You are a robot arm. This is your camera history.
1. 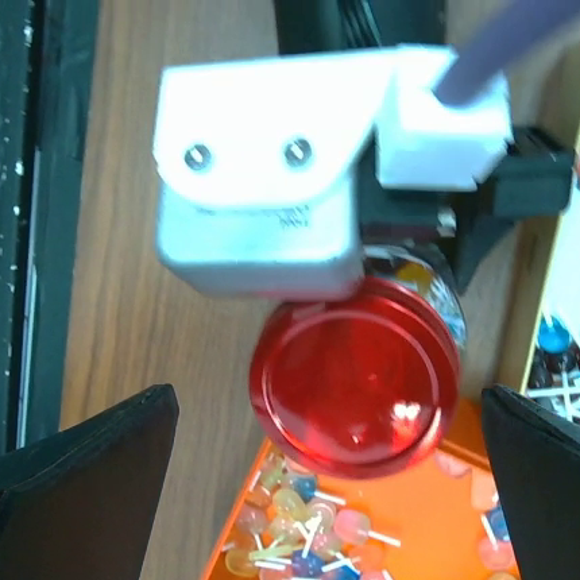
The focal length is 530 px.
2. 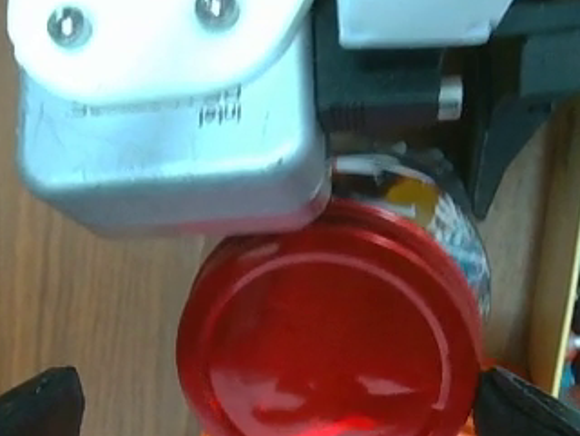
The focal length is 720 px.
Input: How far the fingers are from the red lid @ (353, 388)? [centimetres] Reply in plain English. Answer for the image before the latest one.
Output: From the fingertips, the distance to the red lid @ (353, 388) comes to 0.9 centimetres.
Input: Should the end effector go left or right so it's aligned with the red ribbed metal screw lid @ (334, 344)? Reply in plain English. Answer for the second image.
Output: The red ribbed metal screw lid @ (334, 344) is positioned to the gripper's right.
